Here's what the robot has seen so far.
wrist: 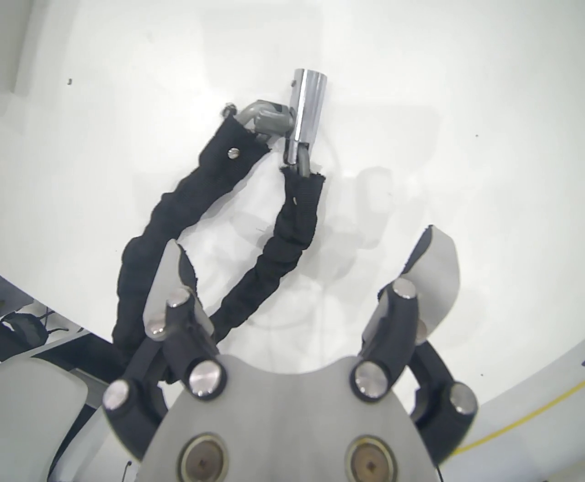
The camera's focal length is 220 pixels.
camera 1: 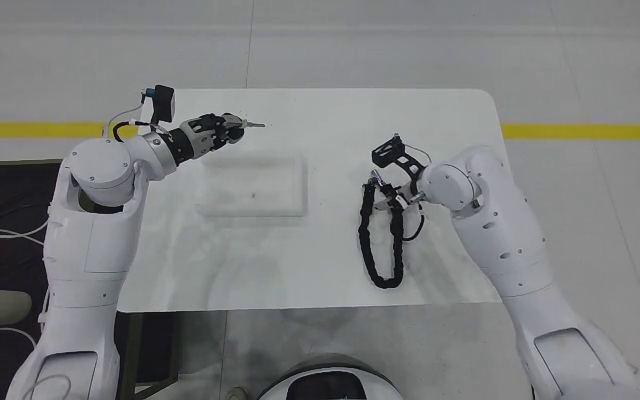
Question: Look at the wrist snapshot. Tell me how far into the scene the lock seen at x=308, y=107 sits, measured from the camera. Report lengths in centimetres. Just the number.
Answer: 11.4

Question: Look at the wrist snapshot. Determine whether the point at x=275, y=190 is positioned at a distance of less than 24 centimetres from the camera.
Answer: Yes.

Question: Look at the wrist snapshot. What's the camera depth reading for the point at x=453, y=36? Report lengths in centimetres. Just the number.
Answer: 10.8

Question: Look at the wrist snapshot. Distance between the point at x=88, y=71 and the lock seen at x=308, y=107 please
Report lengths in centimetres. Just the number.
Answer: 14.5

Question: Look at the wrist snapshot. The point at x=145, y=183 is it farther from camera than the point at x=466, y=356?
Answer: No.

